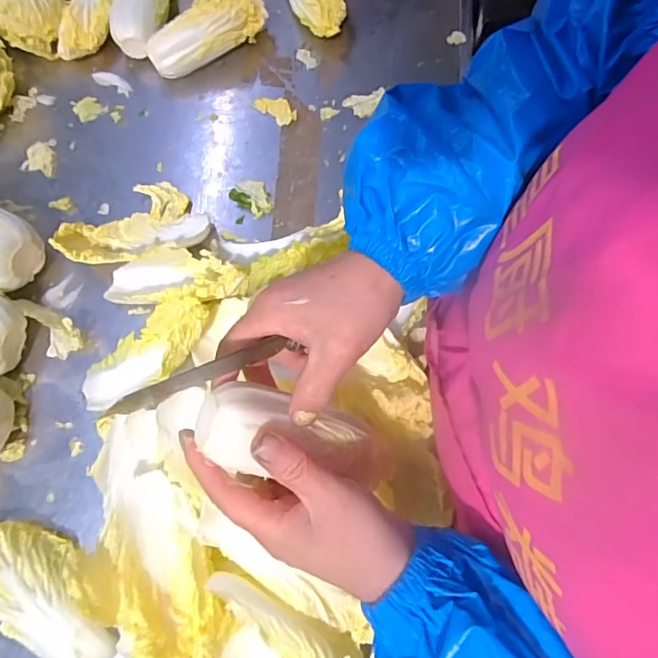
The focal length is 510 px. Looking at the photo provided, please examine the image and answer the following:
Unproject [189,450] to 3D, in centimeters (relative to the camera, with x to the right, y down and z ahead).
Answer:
(-8.2, 7.0, 31.9)

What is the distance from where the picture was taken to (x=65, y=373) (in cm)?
49.6

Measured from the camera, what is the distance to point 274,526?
30.3 centimetres

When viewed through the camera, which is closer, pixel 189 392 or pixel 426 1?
pixel 189 392

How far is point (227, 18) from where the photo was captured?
1.725 feet

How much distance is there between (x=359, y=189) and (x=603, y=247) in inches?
6.68

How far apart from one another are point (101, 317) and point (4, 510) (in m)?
0.181

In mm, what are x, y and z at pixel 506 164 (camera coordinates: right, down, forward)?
(99, -93, 276)

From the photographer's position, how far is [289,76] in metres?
0.560

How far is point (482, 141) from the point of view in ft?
0.930

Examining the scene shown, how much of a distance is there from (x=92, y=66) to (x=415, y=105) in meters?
0.440

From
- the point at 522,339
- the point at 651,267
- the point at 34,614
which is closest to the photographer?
the point at 651,267

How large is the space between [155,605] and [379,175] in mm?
353

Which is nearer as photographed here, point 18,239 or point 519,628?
point 519,628

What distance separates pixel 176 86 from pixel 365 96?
0.700 ft

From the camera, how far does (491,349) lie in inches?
9.26

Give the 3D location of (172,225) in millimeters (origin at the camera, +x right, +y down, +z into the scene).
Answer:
(-157, -107, 516)

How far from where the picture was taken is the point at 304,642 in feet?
1.254

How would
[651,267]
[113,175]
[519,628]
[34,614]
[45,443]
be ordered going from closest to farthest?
[651,267] → [519,628] → [34,614] → [45,443] → [113,175]

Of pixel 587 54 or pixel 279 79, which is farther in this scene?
pixel 279 79

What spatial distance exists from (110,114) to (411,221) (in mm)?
423

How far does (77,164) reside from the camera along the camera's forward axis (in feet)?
1.764

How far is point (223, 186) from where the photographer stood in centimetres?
53.1
